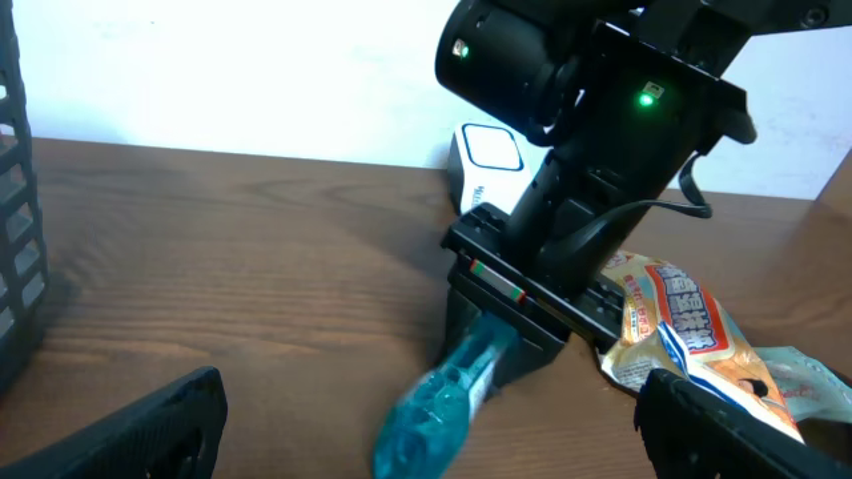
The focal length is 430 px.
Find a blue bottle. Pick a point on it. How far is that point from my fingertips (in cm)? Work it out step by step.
Where the fingertips would meet: at (425, 393), depth ≈ 9.5 cm
Blue bottle: at (430, 418), depth ≈ 21.7 cm
Forward = object depth - fingertip depth = 21.7 - 9.5 = 12.2 cm
Right of the fingertips ≈ 0.1 cm
Down from the fingertips ≈ 5.6 cm
Straight-line distance = √(forward² + right² + down²) = √(12.2² + 0.1² + 5.6²) = 13.4 cm
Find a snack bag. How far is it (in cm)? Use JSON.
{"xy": [682, 337], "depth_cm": 33.5}
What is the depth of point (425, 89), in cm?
58.0
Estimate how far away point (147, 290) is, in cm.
33.6
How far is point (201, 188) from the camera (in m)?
0.48
